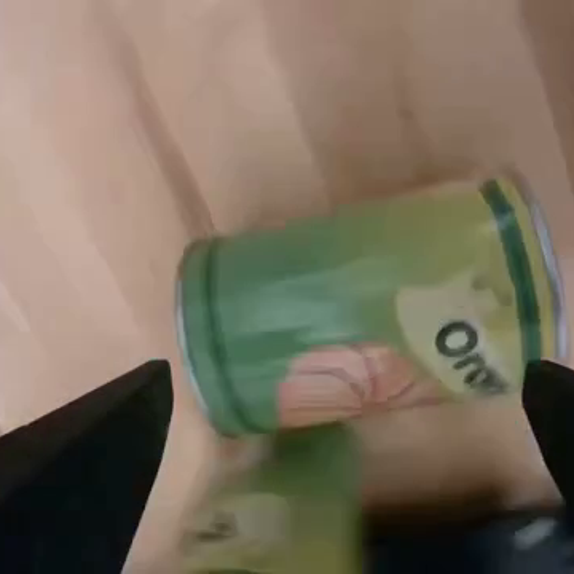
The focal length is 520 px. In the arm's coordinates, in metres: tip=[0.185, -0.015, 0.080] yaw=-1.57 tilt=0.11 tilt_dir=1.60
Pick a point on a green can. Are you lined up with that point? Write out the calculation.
Green can: at (359, 311)
Spot straight below the gripper: (360, 324)
Offset right in the picture ~ 0.000 m
Offset up in the picture ~ 0.003 m
Picture right, in the arm's axes = (cos(yaw), sin(yaw)) = (cos(-1.57), sin(-1.57)) = (0.001, -1.000)
Picture up, in the arm's axes = (-sin(yaw), cos(yaw)) = (1.000, 0.001)
Move = offset right * picture right + offset up * picture up = 0.000 * (0.001, -1.000) + 0.003 * (1.000, 0.001) = (0.003, 0.000) m
Goal = tip + move = (0.185, -0.015) + (0.003, 0.000) = (0.188, -0.015) m
Distance to move = sqrt(0.003**2 + 0.000**2) = 0.003 m
Lined up (within 0.02 m)? 0.003 < 0.02, so yes
